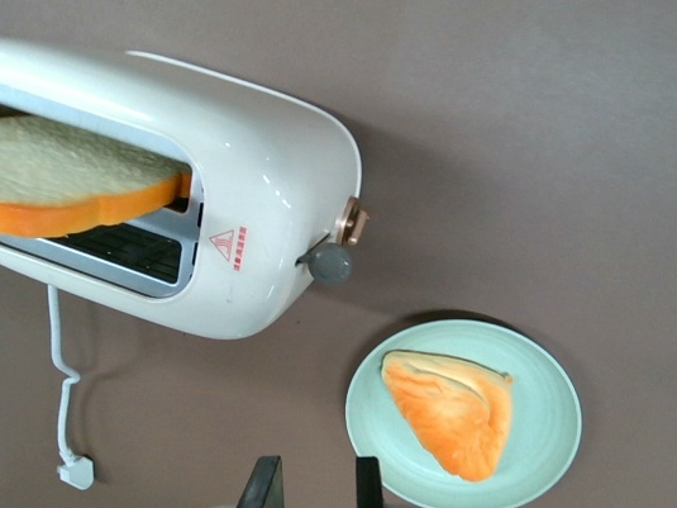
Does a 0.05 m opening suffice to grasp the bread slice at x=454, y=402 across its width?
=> no
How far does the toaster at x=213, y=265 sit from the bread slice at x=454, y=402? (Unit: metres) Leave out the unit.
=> 0.229
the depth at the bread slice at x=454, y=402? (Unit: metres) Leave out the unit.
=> 0.392
